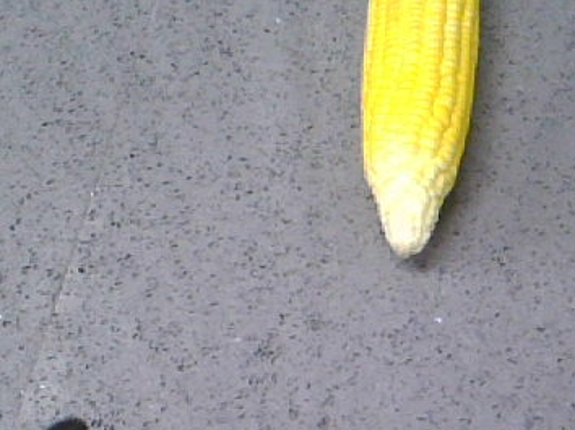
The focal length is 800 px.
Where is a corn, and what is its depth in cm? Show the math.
Pixel: (423, 18)
Endpoints: (364, 76), (474, 84)
Size in pixels = √((474 - 364)² + (84 - 76)²) = 110 px
Real size ≈ 4.5 cm
Depth = focal length · real size / size in pixels = 800 · 4.5 / 110 = 32.7 cm
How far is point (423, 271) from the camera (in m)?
0.317
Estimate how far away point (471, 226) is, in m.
0.329
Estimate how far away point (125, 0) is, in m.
0.409
